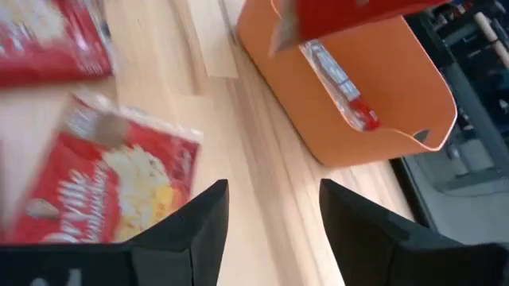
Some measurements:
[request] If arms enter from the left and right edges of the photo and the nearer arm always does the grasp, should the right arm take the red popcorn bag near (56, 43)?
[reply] No
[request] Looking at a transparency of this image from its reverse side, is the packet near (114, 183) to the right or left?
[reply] Right
